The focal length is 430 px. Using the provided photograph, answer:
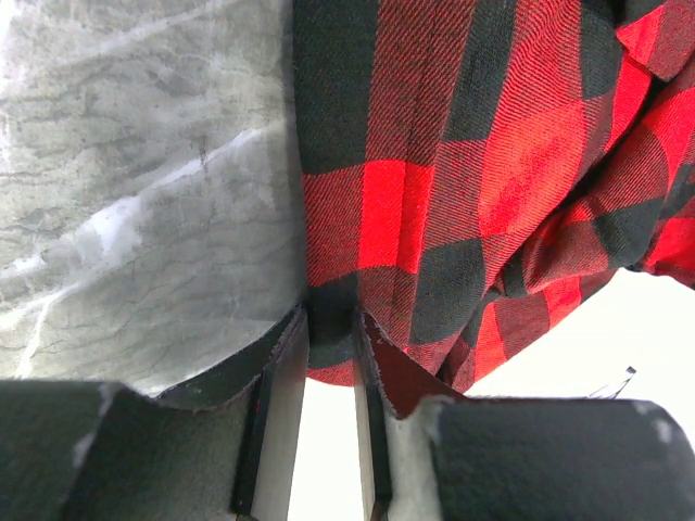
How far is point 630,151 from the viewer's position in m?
0.171

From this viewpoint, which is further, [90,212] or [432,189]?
[432,189]

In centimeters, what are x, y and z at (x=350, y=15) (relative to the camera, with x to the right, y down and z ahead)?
(0.1, -5.4, 9.2)

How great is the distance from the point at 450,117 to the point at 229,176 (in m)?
0.062

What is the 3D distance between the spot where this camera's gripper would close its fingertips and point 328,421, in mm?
85

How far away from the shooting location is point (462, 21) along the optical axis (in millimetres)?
101

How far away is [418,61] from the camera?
0.102m

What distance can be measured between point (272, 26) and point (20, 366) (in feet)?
0.334

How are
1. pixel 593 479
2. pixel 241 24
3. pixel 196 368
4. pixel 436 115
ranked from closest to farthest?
pixel 593 479 → pixel 241 24 → pixel 436 115 → pixel 196 368

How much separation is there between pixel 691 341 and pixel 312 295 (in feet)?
2.364

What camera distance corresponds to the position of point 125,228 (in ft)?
0.328

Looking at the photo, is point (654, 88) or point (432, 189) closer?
point (432, 189)

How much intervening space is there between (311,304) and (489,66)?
0.087m

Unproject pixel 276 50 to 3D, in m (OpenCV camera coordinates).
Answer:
(-0.016, -0.048, 0.096)

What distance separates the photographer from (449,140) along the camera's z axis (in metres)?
0.121

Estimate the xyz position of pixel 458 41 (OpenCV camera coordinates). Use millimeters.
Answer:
(28, -54, 103)

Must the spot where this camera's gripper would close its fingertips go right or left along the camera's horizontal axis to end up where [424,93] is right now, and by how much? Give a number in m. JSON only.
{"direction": "right", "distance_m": 0.026}

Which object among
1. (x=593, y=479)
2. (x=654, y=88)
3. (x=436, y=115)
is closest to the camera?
(x=593, y=479)

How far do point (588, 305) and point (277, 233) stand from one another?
1.008 feet

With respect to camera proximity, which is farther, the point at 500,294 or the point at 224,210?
the point at 500,294

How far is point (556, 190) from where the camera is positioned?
15.9 cm

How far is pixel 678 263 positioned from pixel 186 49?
0.906ft

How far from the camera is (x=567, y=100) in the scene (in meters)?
0.136

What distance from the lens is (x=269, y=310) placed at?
14.2 centimetres

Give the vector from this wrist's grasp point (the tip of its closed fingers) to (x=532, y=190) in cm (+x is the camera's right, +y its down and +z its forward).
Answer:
(7.3, -4.4, 0.3)

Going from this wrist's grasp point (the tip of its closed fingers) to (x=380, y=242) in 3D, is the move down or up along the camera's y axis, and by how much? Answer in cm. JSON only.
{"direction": "up", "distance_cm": 2.4}

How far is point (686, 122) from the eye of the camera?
172 mm
